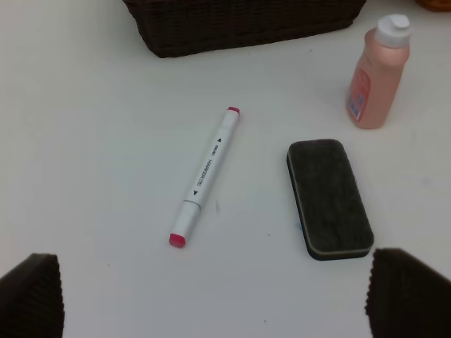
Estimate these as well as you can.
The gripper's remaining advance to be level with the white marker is 30.3 centimeters.
